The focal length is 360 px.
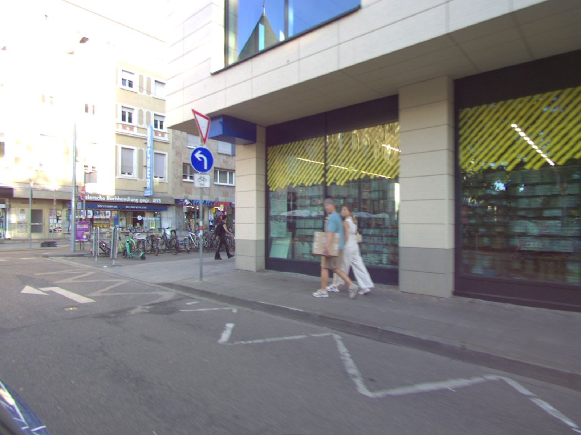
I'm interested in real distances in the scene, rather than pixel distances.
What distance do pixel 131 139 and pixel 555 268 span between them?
99.8 feet

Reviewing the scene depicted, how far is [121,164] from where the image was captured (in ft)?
99.9

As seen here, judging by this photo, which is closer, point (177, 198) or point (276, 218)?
point (276, 218)

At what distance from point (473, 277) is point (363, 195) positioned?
53.8 meters

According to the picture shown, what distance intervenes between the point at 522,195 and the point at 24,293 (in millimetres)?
9483

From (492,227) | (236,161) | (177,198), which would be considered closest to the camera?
(492,227)

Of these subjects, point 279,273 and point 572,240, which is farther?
point 572,240

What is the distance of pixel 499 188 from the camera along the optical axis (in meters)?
6.02

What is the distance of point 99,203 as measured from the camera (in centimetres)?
2876

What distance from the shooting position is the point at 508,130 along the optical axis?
595 cm

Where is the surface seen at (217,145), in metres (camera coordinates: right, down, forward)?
(-7.55, -7.32, 37.72)

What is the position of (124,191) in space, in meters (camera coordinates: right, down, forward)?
(-13.82, -2.11, 30.34)

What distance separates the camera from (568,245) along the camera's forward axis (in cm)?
1053

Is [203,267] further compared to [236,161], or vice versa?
[203,267]

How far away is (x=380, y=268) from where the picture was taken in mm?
7316

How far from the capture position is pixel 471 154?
249 inches

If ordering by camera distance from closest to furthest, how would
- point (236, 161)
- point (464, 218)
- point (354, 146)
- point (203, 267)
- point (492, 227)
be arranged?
point (492, 227)
point (464, 218)
point (354, 146)
point (236, 161)
point (203, 267)

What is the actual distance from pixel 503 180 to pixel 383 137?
2440 millimetres

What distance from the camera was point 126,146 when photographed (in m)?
30.6

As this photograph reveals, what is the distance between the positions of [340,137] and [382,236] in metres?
41.1

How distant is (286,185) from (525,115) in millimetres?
5449

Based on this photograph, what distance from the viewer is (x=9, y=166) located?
2470 cm

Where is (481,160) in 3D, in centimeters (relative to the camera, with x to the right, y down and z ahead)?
(329, -96, 616)
